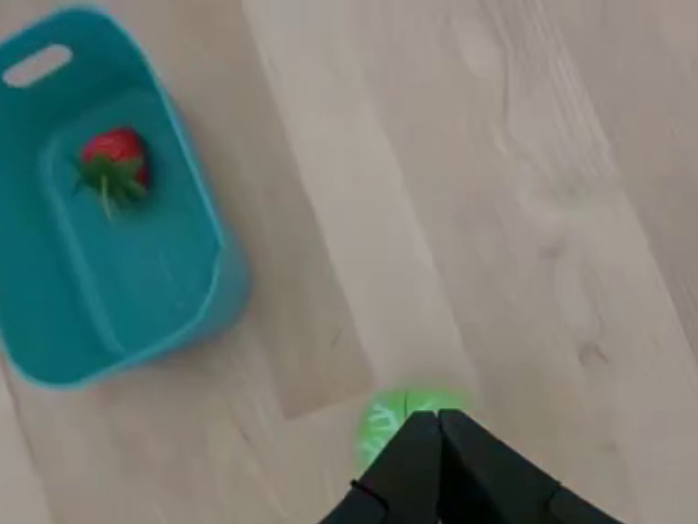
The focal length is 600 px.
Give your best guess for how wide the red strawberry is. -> roughly 0.033 m
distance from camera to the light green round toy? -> roughly 0.257 m
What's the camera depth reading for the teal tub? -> roughly 0.318 m
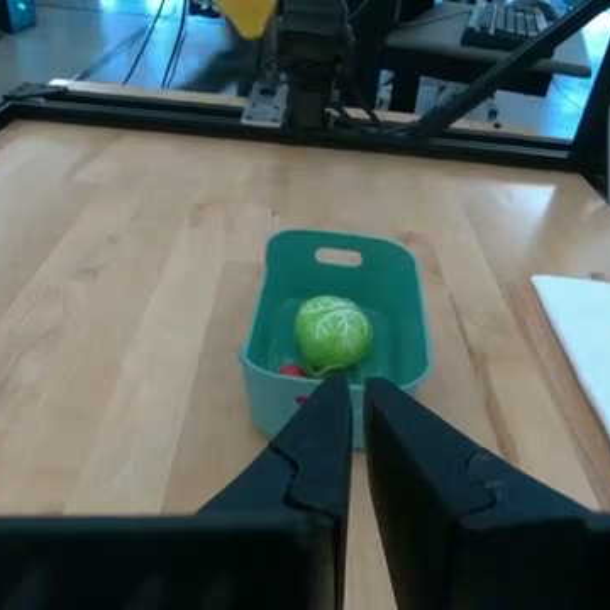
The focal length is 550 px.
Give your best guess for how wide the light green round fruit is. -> roughly 0.044 m
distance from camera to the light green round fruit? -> roughly 0.327 m
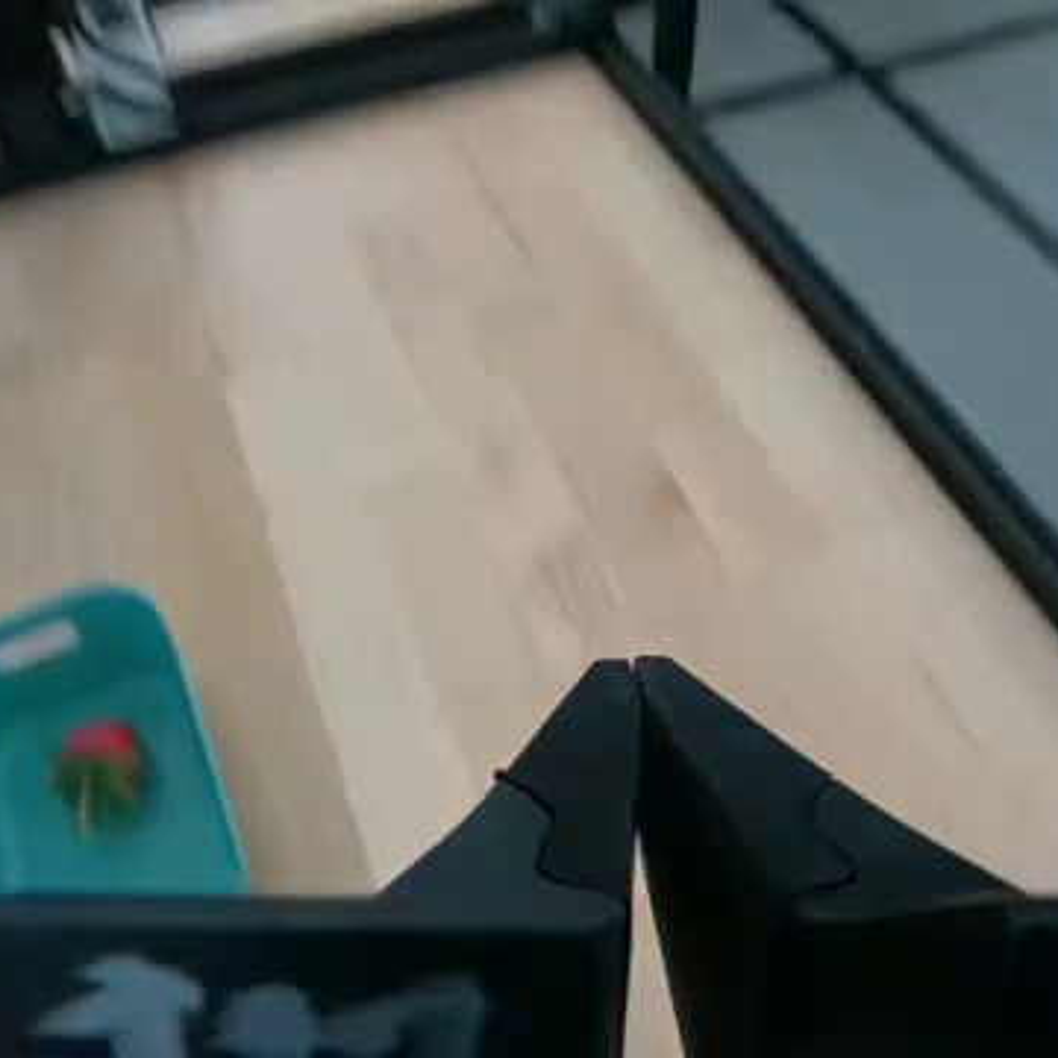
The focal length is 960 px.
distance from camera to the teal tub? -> roughly 0.389 m
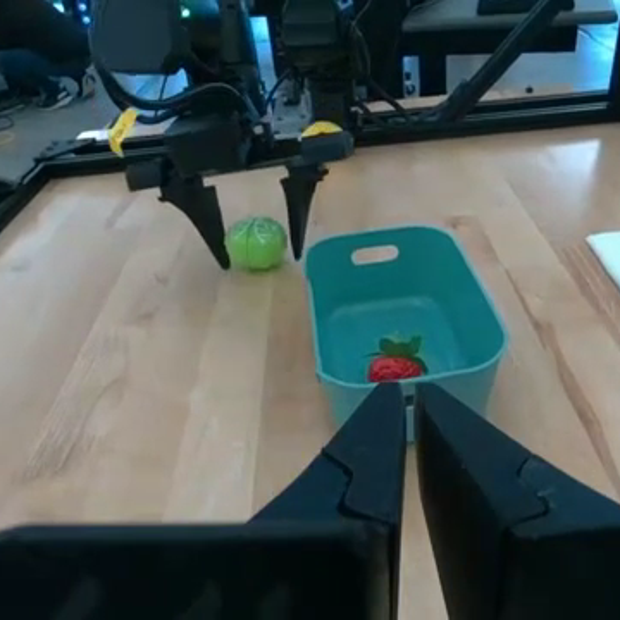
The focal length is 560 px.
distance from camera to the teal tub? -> roughly 0.402 m
